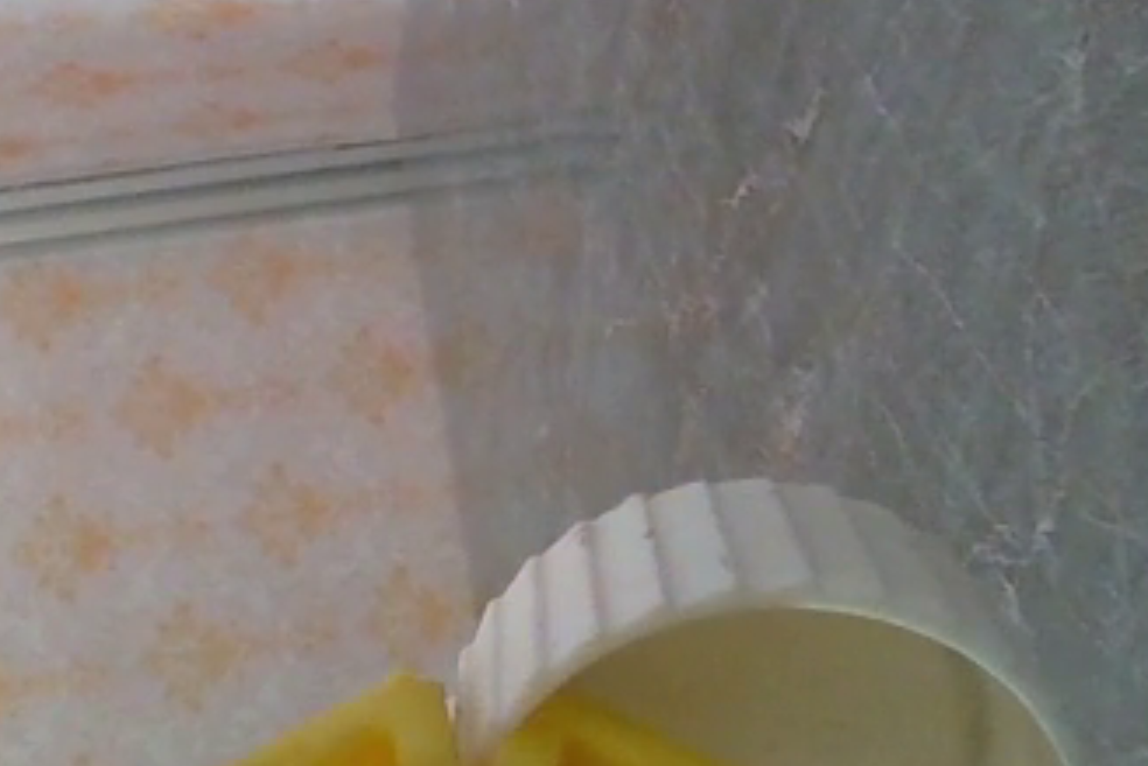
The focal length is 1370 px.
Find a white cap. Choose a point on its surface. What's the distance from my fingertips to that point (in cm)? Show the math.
Where the fingertips would meet: at (492, 758), depth: about 9.3 cm
White cap: at (918, 736), depth: about 9.9 cm
Ahead = object depth - fingertip depth = 9.9 - 9.3 = 0.6 cm
Right of the fingertips: about 3.1 cm
Down from the fingertips: about 0.1 cm
Distance = sqrt(ahead^2 + right^2 + down^2) = sqrt(0.6^2 + 3.1^2 + 0.1^2) = 3.2 cm
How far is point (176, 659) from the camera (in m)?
0.76
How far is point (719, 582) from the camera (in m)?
0.09
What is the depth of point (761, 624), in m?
0.10
